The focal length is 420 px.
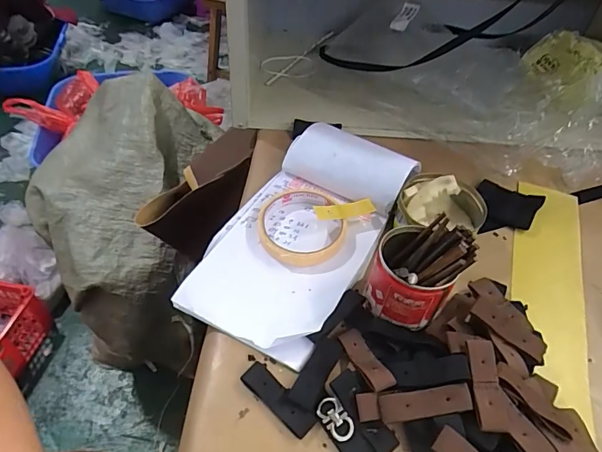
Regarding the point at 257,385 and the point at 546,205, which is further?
the point at 546,205

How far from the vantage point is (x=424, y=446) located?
29.1 centimetres

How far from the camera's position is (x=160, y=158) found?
890mm

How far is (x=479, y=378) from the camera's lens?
0.304 metres

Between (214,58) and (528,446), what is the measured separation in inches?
79.26

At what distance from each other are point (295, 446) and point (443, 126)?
43.1cm

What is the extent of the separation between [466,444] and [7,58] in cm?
250.9

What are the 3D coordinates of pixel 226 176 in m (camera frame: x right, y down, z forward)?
(-0.105, -0.070, 0.599)

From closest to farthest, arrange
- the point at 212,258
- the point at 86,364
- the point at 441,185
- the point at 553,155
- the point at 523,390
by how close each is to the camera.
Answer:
the point at 523,390 → the point at 212,258 → the point at 441,185 → the point at 553,155 → the point at 86,364

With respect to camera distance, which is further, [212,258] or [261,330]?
[212,258]

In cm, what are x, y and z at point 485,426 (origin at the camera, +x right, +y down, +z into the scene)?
(12.5, 13.6, 28.6)

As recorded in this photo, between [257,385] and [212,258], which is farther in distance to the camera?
[212,258]

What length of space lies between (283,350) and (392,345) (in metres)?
0.087

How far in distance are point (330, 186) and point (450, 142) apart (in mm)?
204

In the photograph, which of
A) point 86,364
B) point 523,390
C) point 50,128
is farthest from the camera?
point 50,128

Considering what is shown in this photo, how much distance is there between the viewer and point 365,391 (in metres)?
0.311

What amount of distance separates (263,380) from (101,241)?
2.061 feet

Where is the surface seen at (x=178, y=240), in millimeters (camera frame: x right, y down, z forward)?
(-206, 24, 712)

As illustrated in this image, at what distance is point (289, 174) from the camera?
476 mm

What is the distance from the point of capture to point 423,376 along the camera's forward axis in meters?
0.316

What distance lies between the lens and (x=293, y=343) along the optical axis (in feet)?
1.116

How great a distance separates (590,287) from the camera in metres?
0.413

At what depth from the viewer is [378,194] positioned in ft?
1.434
